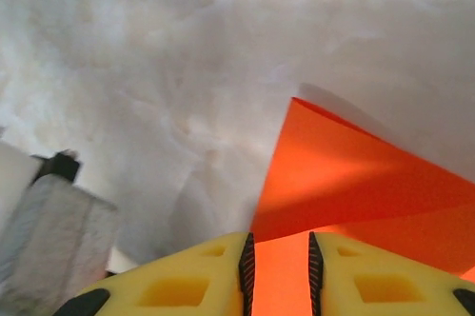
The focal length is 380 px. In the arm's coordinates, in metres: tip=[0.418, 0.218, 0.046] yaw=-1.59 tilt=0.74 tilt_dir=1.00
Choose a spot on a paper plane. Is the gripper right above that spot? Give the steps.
Paper plane: at (356, 181)
Where the gripper would land: (346, 211)
Offset right in the picture ≈ 0.003 m
Offset up in the picture ≈ 0.011 m
Picture right, in the arm's axes = (cos(yaw), sin(yaw)) = (cos(-1.59), sin(-1.59)) = (-0.019, -1.000)
Picture up, in the arm's axes = (-sin(yaw), cos(yaw)) = (1.000, -0.019)
Move = offset right × picture right + offset up × picture up = 0.003 × (-0.019, -1.000) + 0.011 × (1.000, -0.019) = (0.011, -0.003) m
New position = tip + move = (0.418, 0.218) + (0.011, -0.003) = (0.429, 0.215) m
Length of the move = √(0.011² + (-0.003)²) = 0.011 m
Lined up (within 0.02 m)? 0.011 < 0.02, so yes
